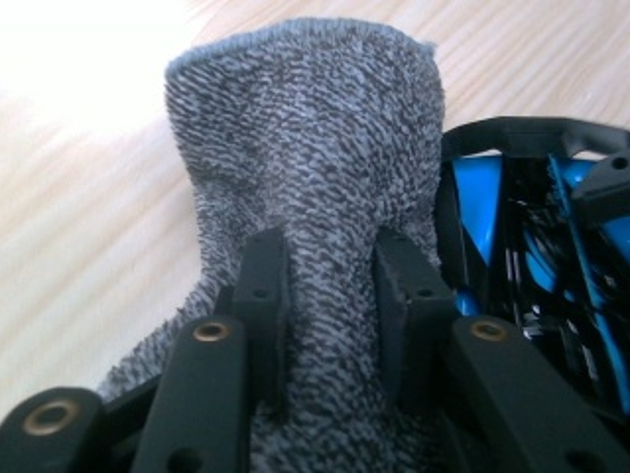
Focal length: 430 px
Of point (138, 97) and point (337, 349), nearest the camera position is point (337, 349).
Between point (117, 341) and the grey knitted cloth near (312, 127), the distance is 9.2 cm.
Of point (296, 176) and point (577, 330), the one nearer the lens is point (296, 176).
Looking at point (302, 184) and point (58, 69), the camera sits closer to point (302, 184).
